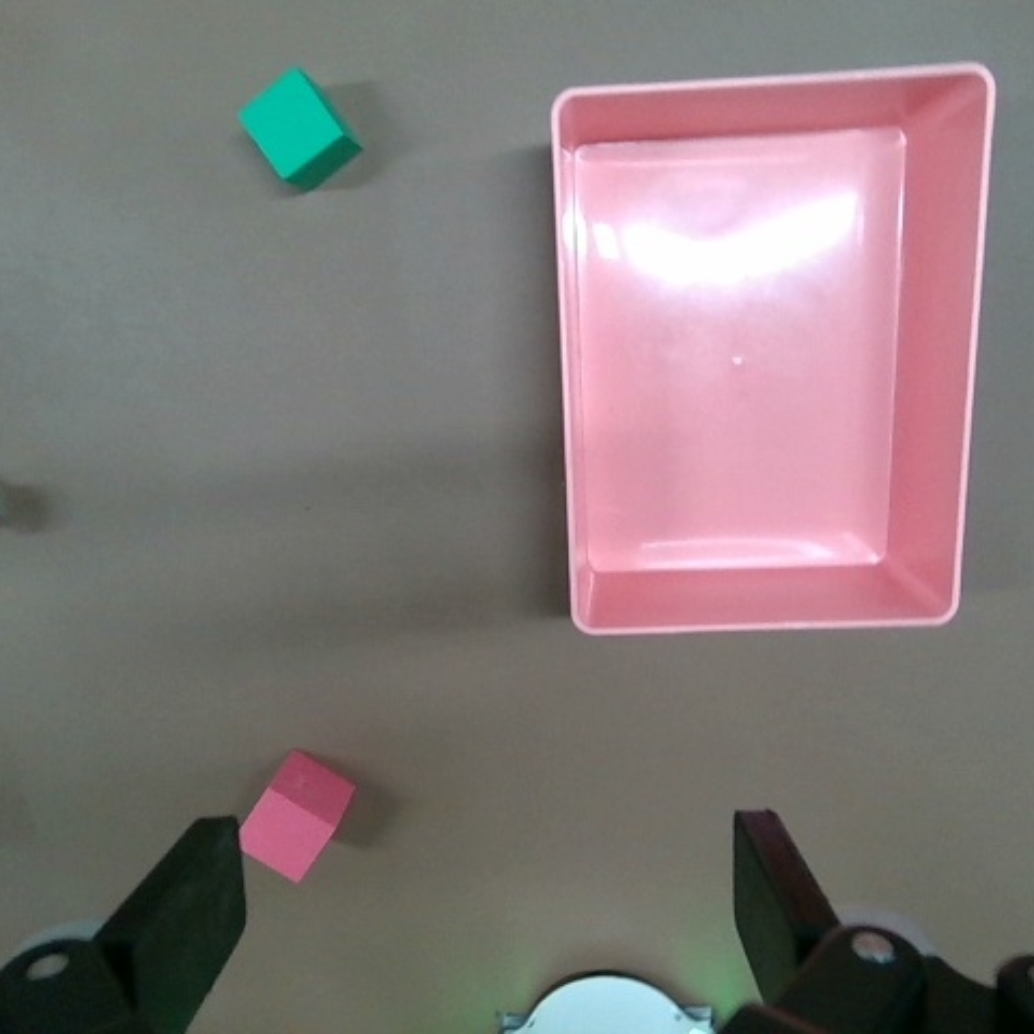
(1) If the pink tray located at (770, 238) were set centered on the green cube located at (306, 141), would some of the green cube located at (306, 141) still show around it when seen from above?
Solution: No.
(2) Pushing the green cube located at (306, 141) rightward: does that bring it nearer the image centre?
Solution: Yes.
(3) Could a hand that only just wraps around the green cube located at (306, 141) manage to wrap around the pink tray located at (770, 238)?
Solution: No.
